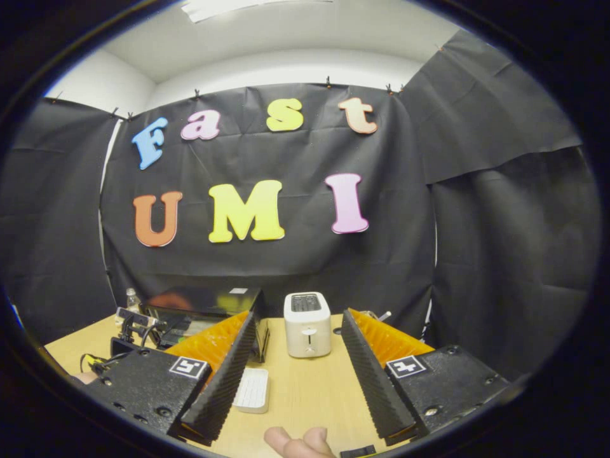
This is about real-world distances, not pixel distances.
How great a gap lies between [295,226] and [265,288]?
339mm

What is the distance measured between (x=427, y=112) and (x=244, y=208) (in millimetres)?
1059

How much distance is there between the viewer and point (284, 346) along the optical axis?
52.6 centimetres

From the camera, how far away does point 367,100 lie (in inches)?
35.72

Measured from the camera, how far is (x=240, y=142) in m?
0.894

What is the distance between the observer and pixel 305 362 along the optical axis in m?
0.443

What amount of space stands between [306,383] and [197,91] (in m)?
1.638

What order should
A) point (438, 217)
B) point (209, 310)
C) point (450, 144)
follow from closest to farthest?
point (209, 310), point (450, 144), point (438, 217)

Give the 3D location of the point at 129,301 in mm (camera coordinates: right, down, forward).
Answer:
(-531, 249, 408)

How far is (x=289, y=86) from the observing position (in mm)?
908

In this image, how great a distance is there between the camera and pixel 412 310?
0.855 m

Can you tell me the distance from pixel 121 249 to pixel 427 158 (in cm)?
161.4

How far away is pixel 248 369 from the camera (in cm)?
35.9

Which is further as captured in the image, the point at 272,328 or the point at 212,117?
the point at 212,117

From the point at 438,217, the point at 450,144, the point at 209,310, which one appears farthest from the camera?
the point at 438,217

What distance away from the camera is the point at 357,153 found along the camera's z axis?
899 mm

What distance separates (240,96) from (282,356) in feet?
4.536

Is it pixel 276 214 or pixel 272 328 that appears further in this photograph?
pixel 276 214

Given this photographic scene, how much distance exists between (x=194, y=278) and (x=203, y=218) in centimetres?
32.6

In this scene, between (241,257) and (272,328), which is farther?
(241,257)

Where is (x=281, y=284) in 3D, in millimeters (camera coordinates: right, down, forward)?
(-100, 275, 869)

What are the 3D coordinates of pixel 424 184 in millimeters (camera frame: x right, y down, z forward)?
(604, -255, 877)

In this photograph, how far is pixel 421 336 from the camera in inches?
33.32
